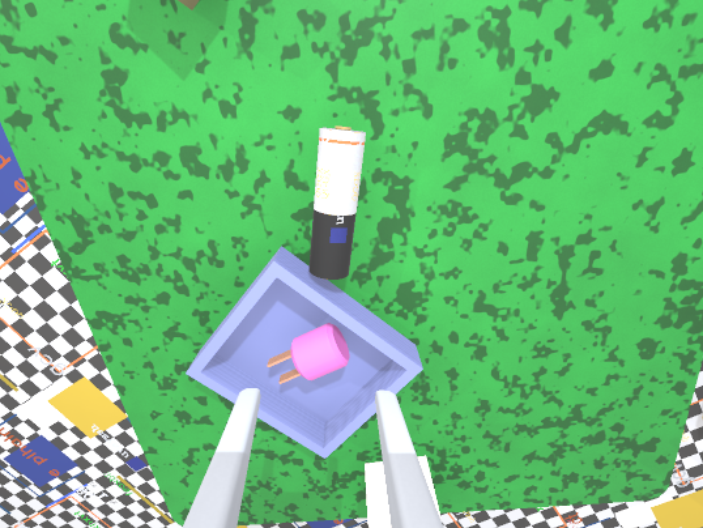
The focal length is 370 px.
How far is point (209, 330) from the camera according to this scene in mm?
217

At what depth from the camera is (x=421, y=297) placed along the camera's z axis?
0.693 feet

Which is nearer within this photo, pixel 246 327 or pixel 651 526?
pixel 246 327

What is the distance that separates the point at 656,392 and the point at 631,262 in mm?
94

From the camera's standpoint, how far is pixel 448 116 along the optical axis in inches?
6.99

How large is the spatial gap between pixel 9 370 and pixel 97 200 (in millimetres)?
139

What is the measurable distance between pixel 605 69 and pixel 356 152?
11.7 cm

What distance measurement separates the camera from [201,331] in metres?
0.217

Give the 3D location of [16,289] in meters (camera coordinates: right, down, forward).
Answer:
(-0.196, 0.015, 0.206)

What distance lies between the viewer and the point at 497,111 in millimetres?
177

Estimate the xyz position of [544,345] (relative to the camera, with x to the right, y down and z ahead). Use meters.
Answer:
(0.113, 0.048, 0.224)

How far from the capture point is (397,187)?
189 mm

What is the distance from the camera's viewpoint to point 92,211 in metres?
0.190

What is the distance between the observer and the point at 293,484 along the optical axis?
0.864 ft

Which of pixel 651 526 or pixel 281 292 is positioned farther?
pixel 651 526

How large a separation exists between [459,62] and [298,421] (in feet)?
0.688
